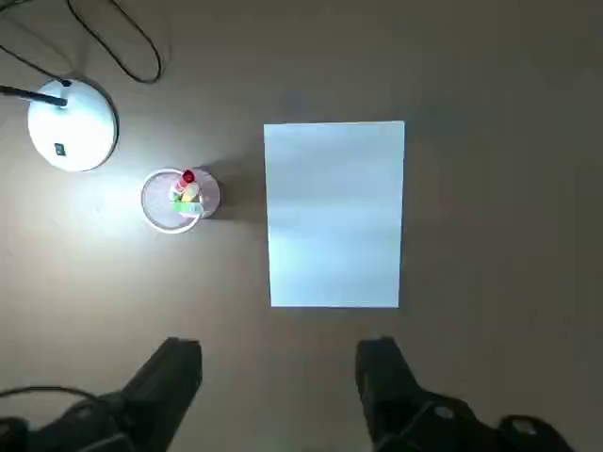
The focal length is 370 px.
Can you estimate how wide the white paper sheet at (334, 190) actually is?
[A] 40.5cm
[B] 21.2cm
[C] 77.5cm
B
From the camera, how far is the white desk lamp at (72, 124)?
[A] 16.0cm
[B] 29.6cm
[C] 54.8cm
C
